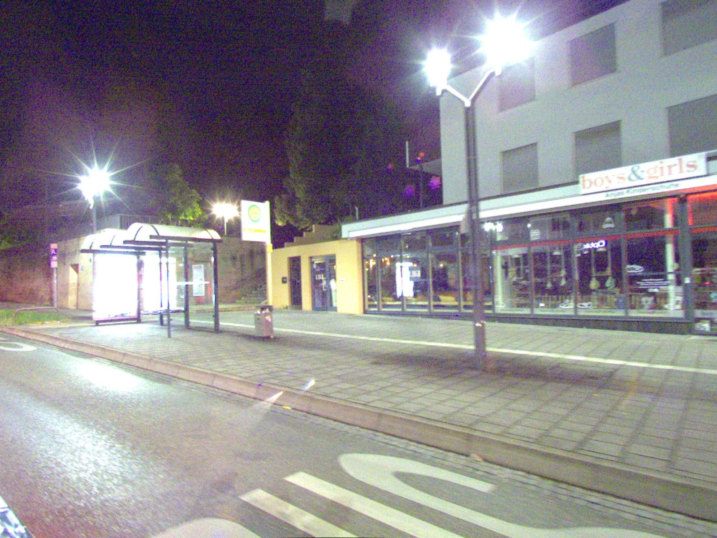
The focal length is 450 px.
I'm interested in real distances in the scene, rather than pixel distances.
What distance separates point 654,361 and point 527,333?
342cm

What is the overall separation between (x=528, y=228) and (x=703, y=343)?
465cm

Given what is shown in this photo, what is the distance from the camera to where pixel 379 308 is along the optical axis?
52.3 ft

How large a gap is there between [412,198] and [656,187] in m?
15.9

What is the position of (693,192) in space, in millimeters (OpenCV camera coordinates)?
(7048, -1573, 9802)

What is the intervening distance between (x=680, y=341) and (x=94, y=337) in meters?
12.8

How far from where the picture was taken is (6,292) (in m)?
27.0

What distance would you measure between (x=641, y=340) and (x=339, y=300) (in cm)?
1008

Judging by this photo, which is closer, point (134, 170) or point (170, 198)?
point (170, 198)

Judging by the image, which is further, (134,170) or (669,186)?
(134,170)

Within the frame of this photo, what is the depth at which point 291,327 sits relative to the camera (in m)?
12.8

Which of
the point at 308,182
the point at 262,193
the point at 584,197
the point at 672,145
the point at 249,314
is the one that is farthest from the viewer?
the point at 262,193

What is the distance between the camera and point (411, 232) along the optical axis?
14941 mm

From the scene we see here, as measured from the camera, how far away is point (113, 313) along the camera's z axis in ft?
45.2

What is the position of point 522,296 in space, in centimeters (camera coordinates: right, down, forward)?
(479, 78, 1341)

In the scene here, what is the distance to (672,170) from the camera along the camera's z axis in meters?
9.50

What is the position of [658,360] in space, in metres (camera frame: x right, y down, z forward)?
(4.74, 1.40, 7.34)

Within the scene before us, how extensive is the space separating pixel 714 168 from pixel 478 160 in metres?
5.39

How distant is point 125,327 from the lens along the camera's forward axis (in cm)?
1325

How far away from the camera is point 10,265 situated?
26.9m

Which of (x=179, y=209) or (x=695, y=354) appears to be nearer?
(x=695, y=354)

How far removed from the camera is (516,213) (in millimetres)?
12188

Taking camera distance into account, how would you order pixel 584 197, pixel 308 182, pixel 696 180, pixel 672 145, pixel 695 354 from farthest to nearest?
pixel 308 182 → pixel 672 145 → pixel 584 197 → pixel 696 180 → pixel 695 354
